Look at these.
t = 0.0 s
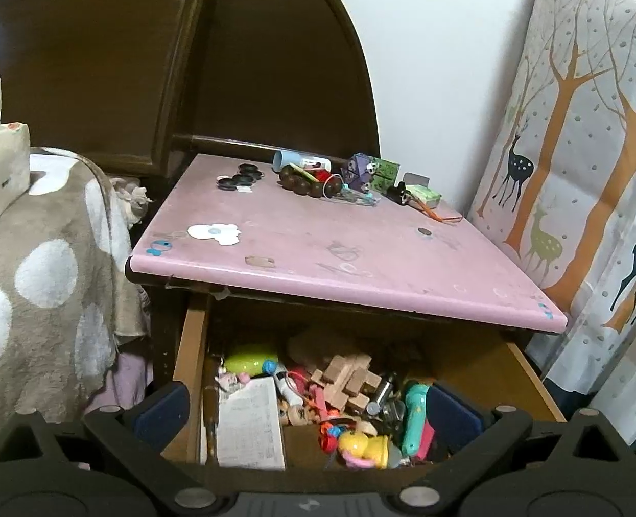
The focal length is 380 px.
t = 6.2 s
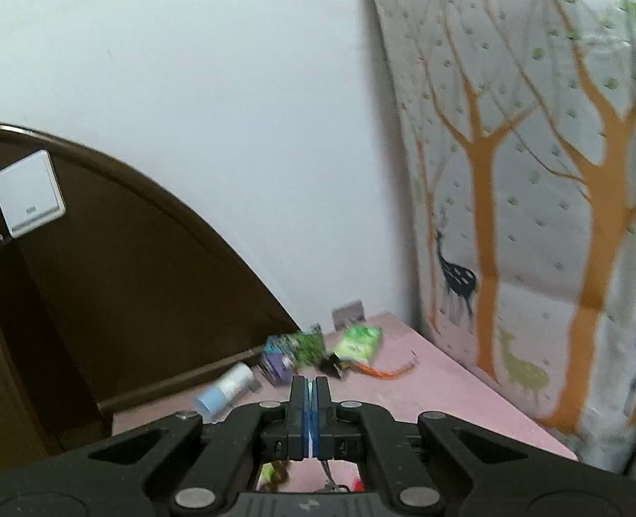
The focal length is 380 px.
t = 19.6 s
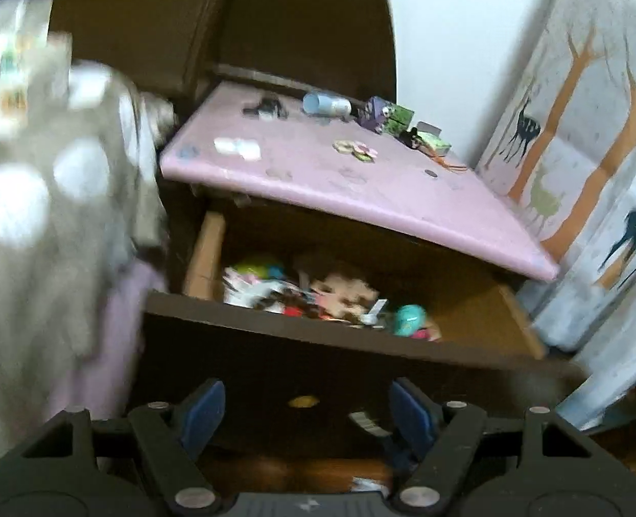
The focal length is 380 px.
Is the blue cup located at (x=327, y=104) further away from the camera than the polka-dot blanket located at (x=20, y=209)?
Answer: Yes.
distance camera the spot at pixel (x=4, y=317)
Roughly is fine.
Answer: About 170 mm.
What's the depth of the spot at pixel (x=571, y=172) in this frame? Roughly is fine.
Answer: About 429 mm.
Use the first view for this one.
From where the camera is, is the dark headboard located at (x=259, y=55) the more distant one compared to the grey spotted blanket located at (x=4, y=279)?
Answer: Yes.
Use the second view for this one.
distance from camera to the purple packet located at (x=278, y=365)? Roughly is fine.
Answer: About 463 mm.
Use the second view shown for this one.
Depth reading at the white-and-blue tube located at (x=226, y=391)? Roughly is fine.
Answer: About 450 mm.
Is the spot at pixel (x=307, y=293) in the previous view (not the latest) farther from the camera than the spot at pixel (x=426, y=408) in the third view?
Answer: Yes.
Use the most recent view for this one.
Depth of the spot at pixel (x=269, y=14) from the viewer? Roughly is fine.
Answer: About 534 mm.
